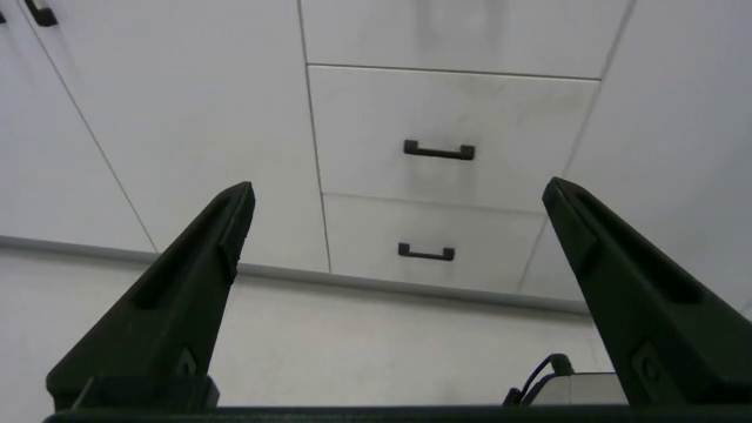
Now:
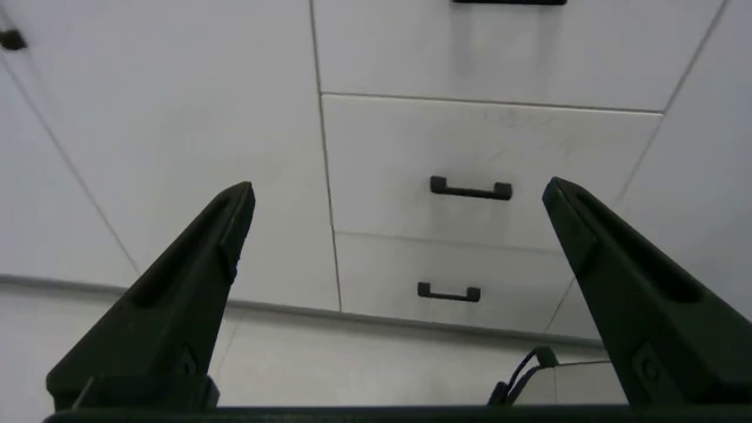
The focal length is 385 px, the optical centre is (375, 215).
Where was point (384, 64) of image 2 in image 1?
[360, 37]
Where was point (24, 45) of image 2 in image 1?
[55, 22]
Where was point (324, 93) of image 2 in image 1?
[310, 64]
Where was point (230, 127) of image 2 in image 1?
[230, 95]
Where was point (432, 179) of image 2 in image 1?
[406, 142]
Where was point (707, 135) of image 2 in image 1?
[640, 100]
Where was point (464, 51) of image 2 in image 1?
[427, 25]
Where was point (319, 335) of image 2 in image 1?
[311, 298]
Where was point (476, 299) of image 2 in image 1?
[450, 257]
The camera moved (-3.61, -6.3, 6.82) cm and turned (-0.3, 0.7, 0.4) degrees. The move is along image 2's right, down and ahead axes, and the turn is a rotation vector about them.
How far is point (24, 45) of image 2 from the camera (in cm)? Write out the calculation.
Match in image 1: (55, 22)
Lens distortion: small
With the camera's turn undone = (55, 22) rotated by (0.3, -0.7, -0.4) degrees = (45, 20)
Parallax in y = 20 − 45 = -25 px
Pixels from centre = 20 − 215 = -195 px
Depth = (focal length × move down − pixels from centre × move ahead) / parallax = (385 × (-6.3) − (-195) × 6.82) / (-25) = (-2425.5 − (-1329.9)) / (-25) = -1095.6 / (-25) = 43.8 cm
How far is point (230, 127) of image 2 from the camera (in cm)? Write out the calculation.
Match in image 1: (230, 95)
Lens distortion: small
With the camera's turn undone = (230, 95) rotated by (0.3, -0.7, -0.4) degrees = (224, 93)
Parallax in y = 93 − 127 = -34 px
Pixels from centre = 93 − 215 = -122 px
Depth = (focal length × move down − pixels from centre × move ahead) / parallax = (385 × (-6.3) − (-122) × 6.82) / (-34) = (-2425.5 − (-832.04)) / (-34) = -1593.46 / (-34) = 46.9 cm
